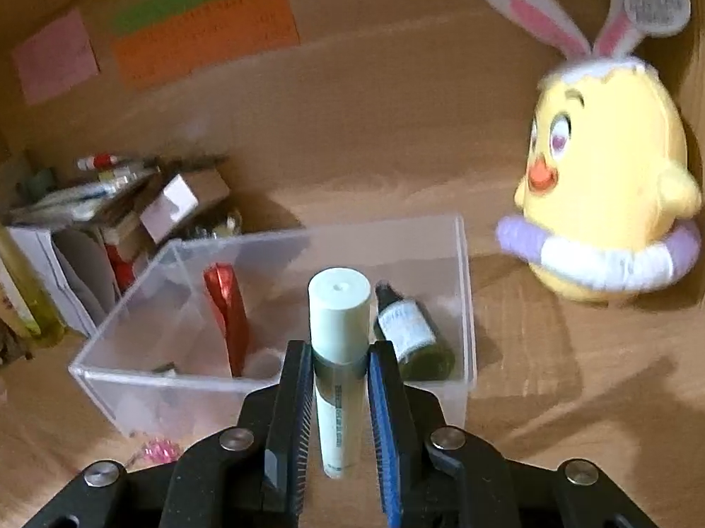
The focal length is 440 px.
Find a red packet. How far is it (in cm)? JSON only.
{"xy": [222, 284], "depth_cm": 34.3}
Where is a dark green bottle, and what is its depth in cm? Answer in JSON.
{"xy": [403, 322], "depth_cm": 28.0}
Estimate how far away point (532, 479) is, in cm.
6.6
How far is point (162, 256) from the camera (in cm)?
36.8
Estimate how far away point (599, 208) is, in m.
0.24
